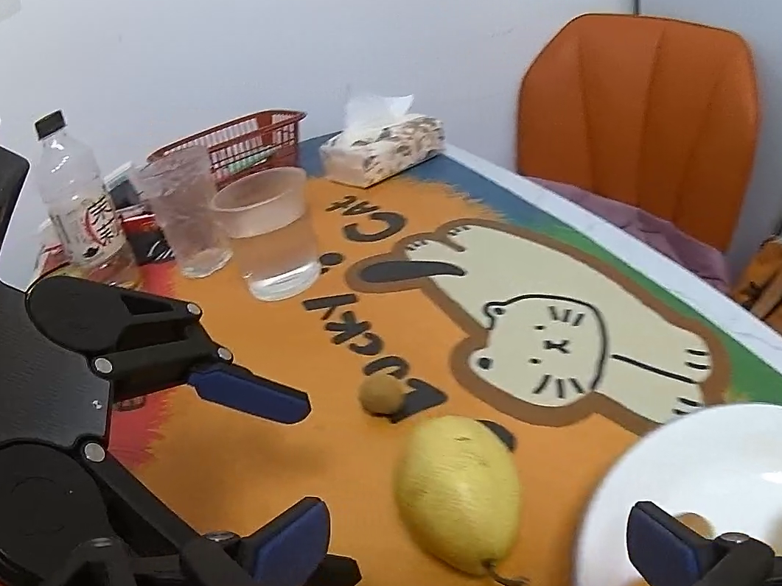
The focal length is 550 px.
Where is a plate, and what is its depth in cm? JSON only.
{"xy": [777, 449], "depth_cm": 27.4}
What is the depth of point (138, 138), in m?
0.708
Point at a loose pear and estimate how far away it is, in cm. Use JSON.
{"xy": [460, 493], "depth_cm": 24.4}
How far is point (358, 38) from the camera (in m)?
0.799
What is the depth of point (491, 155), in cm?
106.8
